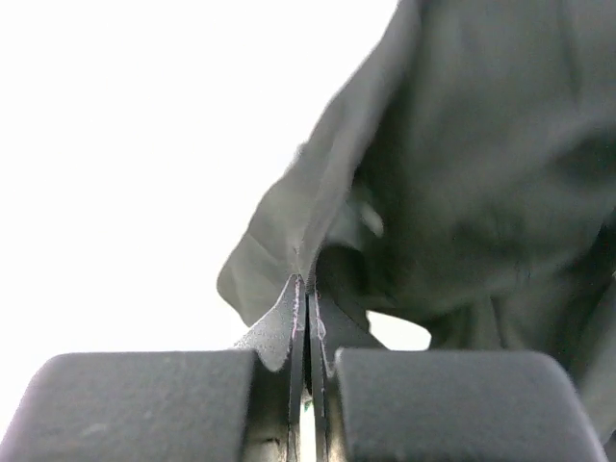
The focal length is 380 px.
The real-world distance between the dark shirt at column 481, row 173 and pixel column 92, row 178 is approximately nineteen inches.
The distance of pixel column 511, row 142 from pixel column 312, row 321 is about six inches.
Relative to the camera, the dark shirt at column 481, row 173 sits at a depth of eight inches.
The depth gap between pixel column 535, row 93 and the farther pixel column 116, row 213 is eleven inches.
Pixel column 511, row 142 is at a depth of eight inches.
